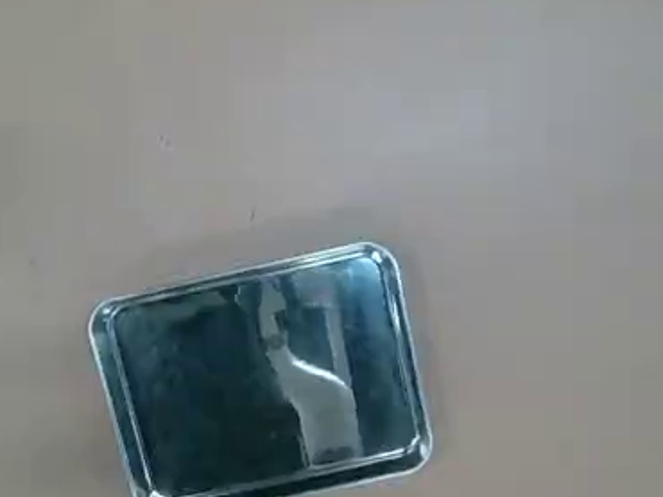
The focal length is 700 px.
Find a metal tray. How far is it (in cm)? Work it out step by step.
Location: (262, 383)
Endpoints: (114, 415), (412, 351)
Apparent size = sqrt((412 - 114)**2 + (415 - 351)**2) = 305 px
Actual size ~ 26.4 cm
Distance from the camera = focal length * actual size / apparent size = 700 * 26.4 / 305 = 60.6 cm
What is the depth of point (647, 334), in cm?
60.2
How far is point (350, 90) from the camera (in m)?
0.576
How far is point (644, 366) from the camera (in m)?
0.605
